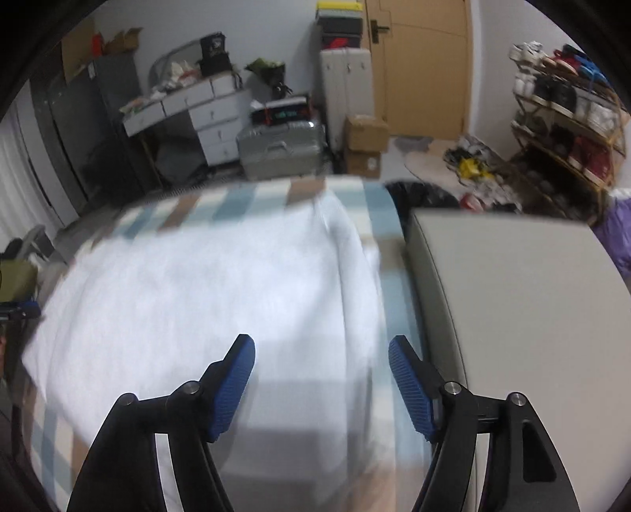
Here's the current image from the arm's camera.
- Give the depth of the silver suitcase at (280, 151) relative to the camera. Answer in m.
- 1.219 m
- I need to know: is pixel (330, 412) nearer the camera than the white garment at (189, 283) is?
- yes
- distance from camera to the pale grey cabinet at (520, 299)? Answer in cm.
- 16.4 cm
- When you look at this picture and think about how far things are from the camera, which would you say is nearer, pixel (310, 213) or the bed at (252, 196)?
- pixel (310, 213)
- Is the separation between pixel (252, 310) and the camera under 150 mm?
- no
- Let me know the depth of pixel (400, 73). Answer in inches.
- 51.7 in
